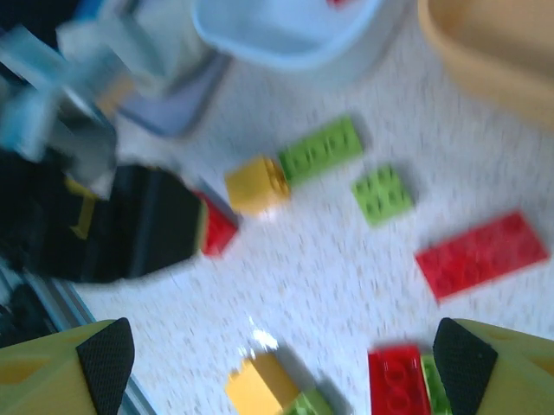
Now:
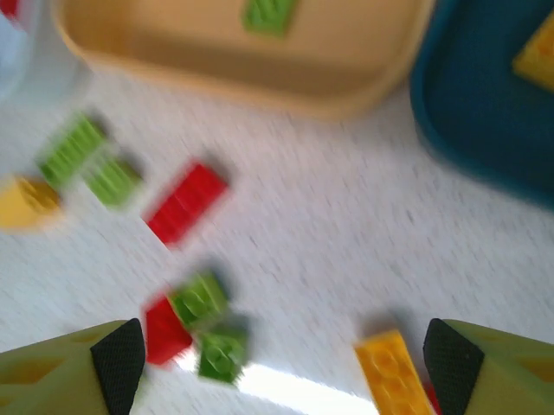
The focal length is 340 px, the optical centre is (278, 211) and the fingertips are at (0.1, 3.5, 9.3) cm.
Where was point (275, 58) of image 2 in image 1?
out of view
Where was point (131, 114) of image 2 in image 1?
[421, 125]
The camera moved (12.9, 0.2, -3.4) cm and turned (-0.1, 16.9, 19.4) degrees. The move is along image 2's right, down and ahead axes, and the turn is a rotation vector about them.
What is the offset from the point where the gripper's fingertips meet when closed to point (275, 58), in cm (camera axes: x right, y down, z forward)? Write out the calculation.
In image 1: out of view, so can't triangulate
Depth ≈ 25.6 cm
Right of the camera = (x - centre x) * depth / focal length = (275 - 278) * 25.6 / 340 = -0.2 cm
Down from the camera = (y - centre y) * depth / focal length = (58 - 211) * 25.6 / 340 = -11.5 cm
Offset = (right, down, depth) - fingertips = (-0.2, -11.5, 25.6) - (0.1, 3.5, 9.3) = (-0.3, -15.0, 16.3) cm
Would the fingertips close on that exact spot? no
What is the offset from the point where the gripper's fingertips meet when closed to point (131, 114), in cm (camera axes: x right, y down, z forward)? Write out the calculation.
In image 1: (421, 125)
Lens distortion: small
With the camera's turn undone = (421, 125) rotated by (0.1, -16.9, -19.4) degrees = (281, 106)
Shift in x = 281 - 131 = 150 px
Pixels from centre = 281 - 278 = 3 px
Depth = (focal length * move right - pixels from centre * move ahead) / shift = (340 * 12.9 - 3 * (-3.4)) / 150 = (4386 - (-10.2)) / 150 = 4396.2 / 150 = 29.3 cm
Right of the camera = (x - centre x) * depth / focal length = (131 - 278) * 29.3 / 340 = -12.7 cm
Down from the camera = (y - centre y) * depth / focal length = (114 - 211) * 29.3 / 340 = -8.4 cm
Offset = (right, down, depth) - fingertips = (-12.7, -8.4, 29.3) - (0.1, 3.5, 9.3) = (-12.8, -11.9, 20.0) cm
Would the fingertips close on that exact spot? no
